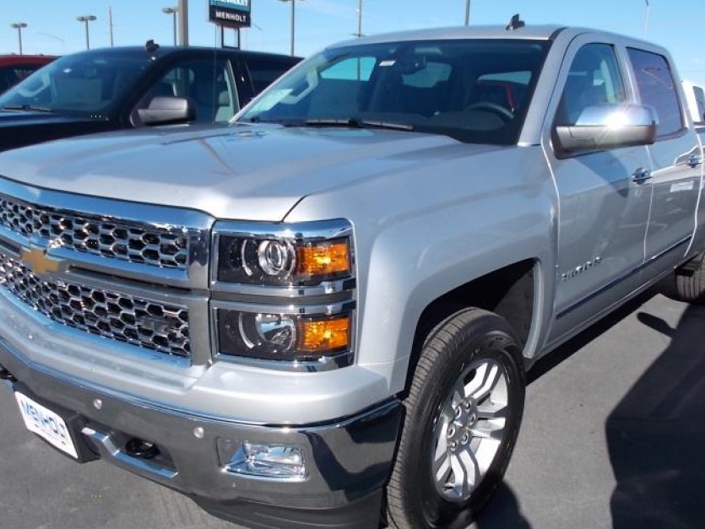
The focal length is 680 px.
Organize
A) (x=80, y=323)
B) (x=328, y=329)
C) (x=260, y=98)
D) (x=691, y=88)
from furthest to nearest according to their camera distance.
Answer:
(x=691, y=88) → (x=260, y=98) → (x=80, y=323) → (x=328, y=329)

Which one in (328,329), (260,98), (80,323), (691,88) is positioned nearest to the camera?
(328,329)

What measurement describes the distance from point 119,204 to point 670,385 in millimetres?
3419

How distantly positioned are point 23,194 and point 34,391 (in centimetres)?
69

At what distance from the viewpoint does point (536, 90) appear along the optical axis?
298 cm

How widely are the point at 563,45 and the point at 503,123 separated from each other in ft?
2.02

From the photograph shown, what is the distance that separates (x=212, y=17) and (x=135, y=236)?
11204mm

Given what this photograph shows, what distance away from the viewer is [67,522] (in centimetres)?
265

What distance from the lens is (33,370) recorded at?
231 cm

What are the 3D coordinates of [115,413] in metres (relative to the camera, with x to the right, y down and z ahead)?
(-0.72, 0.45, 2.08)

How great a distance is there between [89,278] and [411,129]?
155 cm

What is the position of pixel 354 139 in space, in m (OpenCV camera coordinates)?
(0.01, -0.49, 2.68)

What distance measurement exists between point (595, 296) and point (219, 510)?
212 centimetres

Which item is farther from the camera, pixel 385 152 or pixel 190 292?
pixel 385 152

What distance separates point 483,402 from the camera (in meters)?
2.72

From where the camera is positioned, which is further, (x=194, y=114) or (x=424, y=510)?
(x=194, y=114)

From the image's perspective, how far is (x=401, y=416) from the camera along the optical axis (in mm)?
2122

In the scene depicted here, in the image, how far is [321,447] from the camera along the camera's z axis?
189 centimetres

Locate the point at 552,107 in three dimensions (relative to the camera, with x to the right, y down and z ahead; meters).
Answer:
(0.86, -0.68, 2.95)

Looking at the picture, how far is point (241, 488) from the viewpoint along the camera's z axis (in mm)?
1965

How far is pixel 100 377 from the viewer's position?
2.10 metres

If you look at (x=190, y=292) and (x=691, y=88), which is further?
(x=691, y=88)

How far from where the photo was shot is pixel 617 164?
11.0 feet
